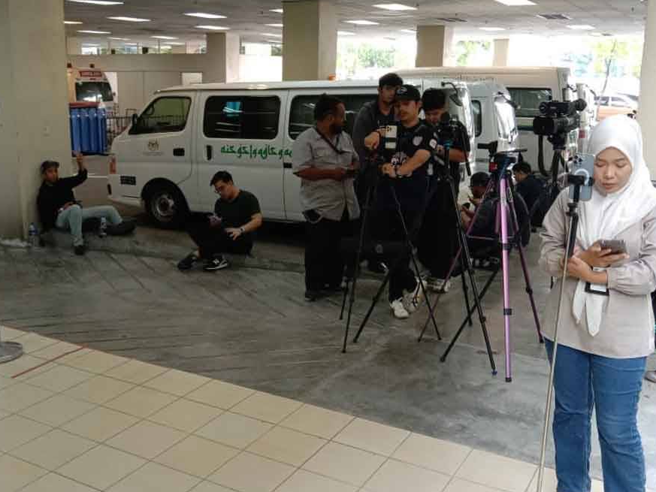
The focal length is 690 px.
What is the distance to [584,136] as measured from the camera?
12050mm

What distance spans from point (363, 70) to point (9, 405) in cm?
3363

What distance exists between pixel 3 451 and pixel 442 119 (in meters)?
3.57

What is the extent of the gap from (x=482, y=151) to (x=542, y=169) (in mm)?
3168

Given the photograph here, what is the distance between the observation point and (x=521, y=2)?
1439cm

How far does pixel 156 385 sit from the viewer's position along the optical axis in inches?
173

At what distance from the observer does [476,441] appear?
3.72m

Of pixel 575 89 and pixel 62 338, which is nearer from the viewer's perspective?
pixel 62 338

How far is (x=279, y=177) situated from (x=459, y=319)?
2.86 m

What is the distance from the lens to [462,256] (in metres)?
4.99

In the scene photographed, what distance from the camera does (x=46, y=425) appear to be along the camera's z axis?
3.91m

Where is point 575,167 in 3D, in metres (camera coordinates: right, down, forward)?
(0.97, -0.31, 2.70)

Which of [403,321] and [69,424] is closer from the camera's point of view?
[69,424]

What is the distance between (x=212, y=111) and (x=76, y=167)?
7.90 meters

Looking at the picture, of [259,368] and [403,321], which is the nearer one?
[259,368]

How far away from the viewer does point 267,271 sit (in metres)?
7.13

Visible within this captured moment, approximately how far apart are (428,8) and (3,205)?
35.3 ft

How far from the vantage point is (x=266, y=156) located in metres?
7.66

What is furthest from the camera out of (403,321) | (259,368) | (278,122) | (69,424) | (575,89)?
(575,89)

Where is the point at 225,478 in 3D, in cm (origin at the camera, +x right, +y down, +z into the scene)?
(-50, 113, 337)

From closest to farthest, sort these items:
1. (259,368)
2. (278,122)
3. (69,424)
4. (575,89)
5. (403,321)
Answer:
1. (69,424)
2. (259,368)
3. (403,321)
4. (278,122)
5. (575,89)

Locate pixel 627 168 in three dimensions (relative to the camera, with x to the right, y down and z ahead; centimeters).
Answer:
(115, -30, 263)

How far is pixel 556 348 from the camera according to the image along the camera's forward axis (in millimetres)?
2790
